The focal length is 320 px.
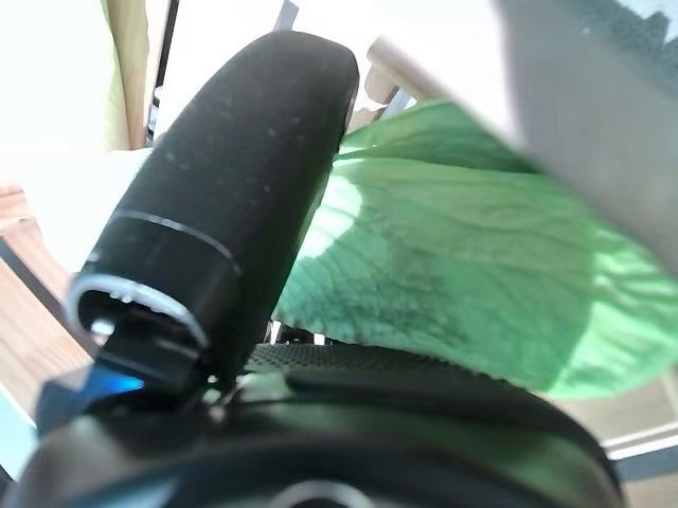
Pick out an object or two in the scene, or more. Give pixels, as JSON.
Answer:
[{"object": "green leaf", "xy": [455, 286]}]

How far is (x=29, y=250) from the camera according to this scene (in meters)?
0.31

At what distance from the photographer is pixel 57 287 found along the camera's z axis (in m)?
0.31

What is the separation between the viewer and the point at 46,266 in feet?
1.02
